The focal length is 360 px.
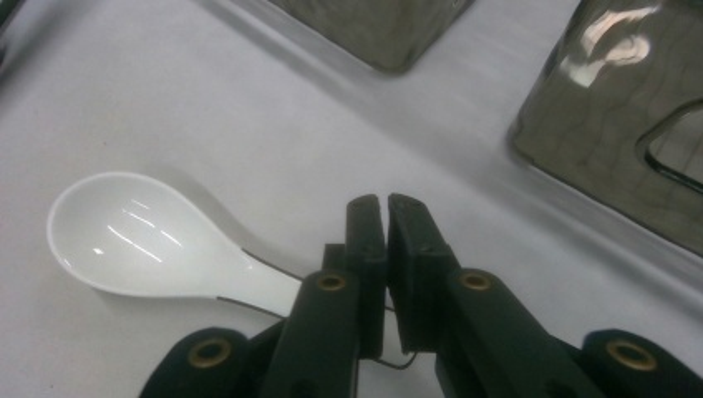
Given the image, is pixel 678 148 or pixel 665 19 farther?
pixel 678 148

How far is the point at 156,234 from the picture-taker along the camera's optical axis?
5.39 inches

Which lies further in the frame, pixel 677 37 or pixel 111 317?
pixel 111 317

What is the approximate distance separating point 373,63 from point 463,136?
0.168 feet

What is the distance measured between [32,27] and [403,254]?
238 mm

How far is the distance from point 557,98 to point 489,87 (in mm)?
52

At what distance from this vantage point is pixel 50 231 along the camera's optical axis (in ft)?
0.407

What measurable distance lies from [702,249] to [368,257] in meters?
0.117

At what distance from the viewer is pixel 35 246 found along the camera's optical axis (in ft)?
0.485

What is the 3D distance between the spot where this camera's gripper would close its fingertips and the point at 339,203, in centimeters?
3.5

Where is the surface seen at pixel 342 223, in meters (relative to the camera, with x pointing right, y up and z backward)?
(-0.003, -0.009, -0.140)

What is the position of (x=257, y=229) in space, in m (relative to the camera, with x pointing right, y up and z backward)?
(-0.036, -0.011, -0.142)

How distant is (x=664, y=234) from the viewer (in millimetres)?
121

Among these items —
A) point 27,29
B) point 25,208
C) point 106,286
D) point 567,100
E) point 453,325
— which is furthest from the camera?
point 27,29

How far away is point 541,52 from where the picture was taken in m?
0.159

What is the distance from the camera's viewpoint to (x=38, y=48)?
0.186 metres

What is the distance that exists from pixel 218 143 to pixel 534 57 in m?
0.145

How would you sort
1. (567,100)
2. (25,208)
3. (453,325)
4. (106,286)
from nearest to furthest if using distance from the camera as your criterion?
(453,325), (567,100), (106,286), (25,208)

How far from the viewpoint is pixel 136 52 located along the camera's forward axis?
180 mm

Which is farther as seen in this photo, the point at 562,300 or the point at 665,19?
the point at 562,300

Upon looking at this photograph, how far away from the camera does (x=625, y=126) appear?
9.8 cm

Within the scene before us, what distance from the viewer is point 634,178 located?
0.110 m

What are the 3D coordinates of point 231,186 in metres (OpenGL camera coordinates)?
(-0.049, 0.006, -0.150)

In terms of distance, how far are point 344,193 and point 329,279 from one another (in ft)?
0.247

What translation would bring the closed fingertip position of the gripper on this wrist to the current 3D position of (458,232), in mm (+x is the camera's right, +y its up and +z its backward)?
(32, -4, -23)

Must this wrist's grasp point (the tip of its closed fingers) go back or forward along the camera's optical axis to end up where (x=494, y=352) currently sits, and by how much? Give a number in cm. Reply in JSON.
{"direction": "back", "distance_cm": 5.9}

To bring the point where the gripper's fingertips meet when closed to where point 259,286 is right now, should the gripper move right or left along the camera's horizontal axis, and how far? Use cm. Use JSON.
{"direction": "left", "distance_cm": 4.0}
